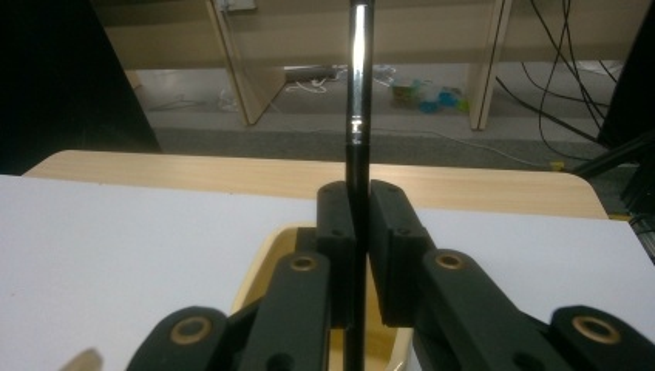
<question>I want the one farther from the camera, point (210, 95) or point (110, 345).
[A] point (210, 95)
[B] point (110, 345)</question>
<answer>[A]</answer>
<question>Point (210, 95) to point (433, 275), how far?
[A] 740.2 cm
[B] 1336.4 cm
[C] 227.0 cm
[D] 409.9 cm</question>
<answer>[C]</answer>
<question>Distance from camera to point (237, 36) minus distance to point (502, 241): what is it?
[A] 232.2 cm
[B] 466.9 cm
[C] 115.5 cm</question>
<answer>[C]</answer>
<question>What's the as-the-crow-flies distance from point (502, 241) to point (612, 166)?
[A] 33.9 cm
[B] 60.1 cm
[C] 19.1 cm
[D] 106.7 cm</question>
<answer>[D]</answer>
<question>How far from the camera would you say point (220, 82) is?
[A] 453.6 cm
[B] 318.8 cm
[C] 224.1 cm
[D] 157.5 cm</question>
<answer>[C]</answer>
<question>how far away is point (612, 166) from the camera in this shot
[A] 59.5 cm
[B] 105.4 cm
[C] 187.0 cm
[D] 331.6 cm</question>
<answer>[B]</answer>
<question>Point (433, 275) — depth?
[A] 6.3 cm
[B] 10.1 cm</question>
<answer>[A]</answer>
